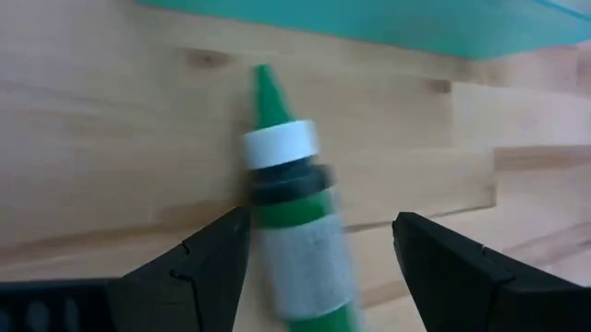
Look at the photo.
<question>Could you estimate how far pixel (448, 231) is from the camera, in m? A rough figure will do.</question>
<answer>0.09 metres</answer>
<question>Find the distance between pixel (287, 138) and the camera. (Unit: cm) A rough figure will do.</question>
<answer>11 centimetres</answer>
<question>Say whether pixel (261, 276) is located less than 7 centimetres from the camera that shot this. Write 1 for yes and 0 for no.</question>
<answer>0</answer>
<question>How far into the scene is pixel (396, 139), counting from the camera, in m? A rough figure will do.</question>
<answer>0.18 metres</answer>
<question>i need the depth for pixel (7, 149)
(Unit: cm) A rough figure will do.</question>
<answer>10 centimetres</answer>
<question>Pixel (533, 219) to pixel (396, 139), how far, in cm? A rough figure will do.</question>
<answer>16 centimetres</answer>
